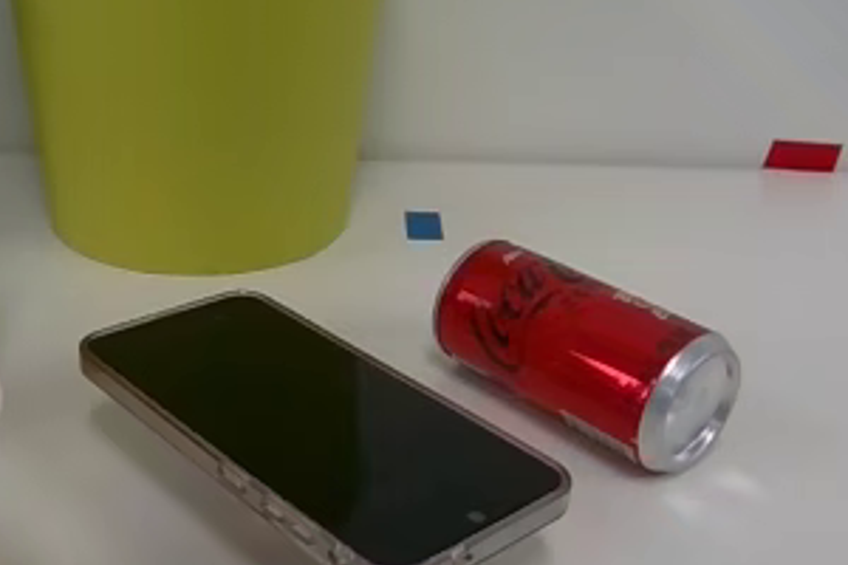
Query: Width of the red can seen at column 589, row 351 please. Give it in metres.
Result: Approximately 0.051 metres.
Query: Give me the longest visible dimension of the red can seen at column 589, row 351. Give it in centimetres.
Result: Approximately 11.5 centimetres.
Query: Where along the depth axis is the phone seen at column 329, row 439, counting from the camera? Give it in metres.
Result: Approximately 0.339 metres.
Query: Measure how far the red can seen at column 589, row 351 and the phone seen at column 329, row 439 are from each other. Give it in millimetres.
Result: Approximately 106 millimetres.
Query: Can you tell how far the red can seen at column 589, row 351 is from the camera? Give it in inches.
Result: Approximately 15.2 inches.
